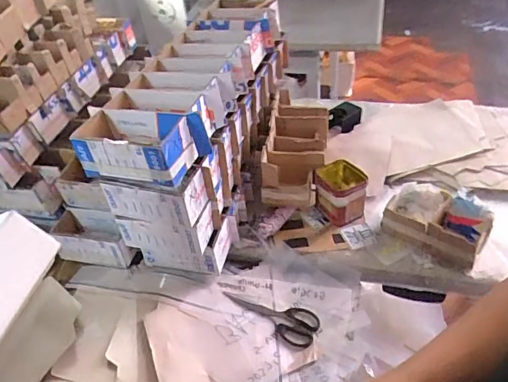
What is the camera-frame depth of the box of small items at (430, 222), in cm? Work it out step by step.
Opposite edges: (390, 199), (484, 245)
Physical span across the view ≈ 20.0 cm
Span in the image = √((484 − 390)² + (245 − 199)²) = 105 px
Focal length ≈ 440 px
Depth = focal length × physical span / span in the image = 440 × 20.0 / 105 = 83.8 cm
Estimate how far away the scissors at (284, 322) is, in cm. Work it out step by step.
Opposite edges: (223, 292), (313, 337)
Physical span across the view ≈ 18.1 cm
Span in the image = √((313 − 223)² + (337 − 292)²) = 101 px
Depth = focal length × physical span / span in the image = 440 × 18.1 / 101 = 78.9 cm
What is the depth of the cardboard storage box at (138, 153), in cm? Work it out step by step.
Opposite edges: (72, 145), (205, 151)
Physical span across the view ≈ 20.8 cm
Span in the image = √((205 − 72)² + (151 − 145)²) = 133 px
Depth = focal length × physical span / span in the image = 440 × 20.8 / 133 = 68.8 cm
